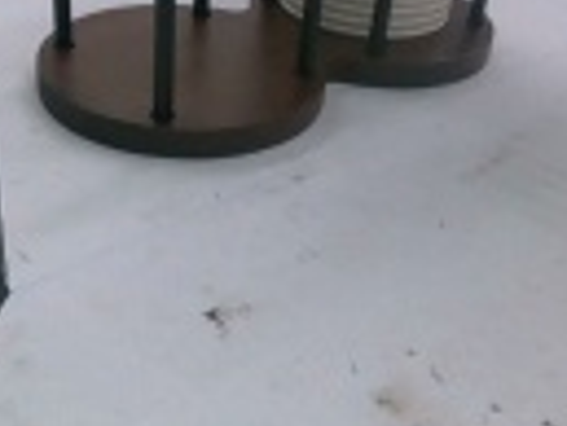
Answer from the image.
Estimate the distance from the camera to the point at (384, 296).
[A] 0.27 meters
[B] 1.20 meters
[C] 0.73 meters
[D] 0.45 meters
A
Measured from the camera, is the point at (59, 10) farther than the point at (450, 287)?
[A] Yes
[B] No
A
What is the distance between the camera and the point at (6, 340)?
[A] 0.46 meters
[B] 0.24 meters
B
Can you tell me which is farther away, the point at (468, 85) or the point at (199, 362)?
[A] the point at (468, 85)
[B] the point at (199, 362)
A
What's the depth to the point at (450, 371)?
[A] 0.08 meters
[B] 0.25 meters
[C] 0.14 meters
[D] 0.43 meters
B
